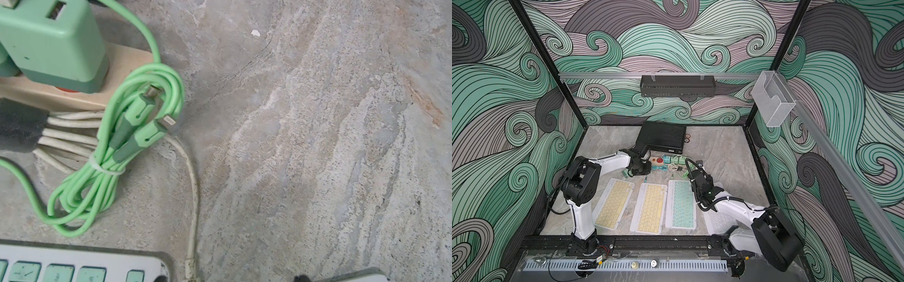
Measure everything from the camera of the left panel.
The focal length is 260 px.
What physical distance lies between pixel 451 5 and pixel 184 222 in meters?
0.413

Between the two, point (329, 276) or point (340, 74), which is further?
point (340, 74)

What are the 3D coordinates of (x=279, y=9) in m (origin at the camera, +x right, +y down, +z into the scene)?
(0.055, -0.127, 0.271)

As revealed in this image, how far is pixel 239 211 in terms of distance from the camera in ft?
0.602

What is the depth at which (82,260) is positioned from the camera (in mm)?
152

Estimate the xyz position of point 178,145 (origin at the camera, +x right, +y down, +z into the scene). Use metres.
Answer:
(-0.032, 0.003, 0.180)

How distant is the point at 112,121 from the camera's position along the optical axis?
13.8cm

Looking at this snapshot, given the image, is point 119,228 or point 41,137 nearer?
point 41,137

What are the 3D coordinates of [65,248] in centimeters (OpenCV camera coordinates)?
(-9.4, 5.8, 15.5)

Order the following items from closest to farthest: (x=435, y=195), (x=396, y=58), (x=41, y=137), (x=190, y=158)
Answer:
(x=41, y=137) → (x=190, y=158) → (x=435, y=195) → (x=396, y=58)

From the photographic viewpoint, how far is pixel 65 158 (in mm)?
175

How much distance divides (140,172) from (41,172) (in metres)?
0.061

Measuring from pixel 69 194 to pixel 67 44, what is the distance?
2.87 inches

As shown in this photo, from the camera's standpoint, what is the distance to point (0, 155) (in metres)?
0.169

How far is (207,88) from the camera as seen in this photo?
21.7 centimetres

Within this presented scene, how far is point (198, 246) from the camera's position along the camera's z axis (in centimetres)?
17.0

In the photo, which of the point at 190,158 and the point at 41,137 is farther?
the point at 190,158

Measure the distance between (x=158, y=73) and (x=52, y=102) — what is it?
78 mm

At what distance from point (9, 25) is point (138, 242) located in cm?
12.5

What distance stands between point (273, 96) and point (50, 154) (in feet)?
0.547

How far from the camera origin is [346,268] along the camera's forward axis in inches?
7.21

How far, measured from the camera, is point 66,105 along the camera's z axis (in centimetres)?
16.2

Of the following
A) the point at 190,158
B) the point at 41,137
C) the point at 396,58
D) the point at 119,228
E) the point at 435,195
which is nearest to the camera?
the point at 41,137
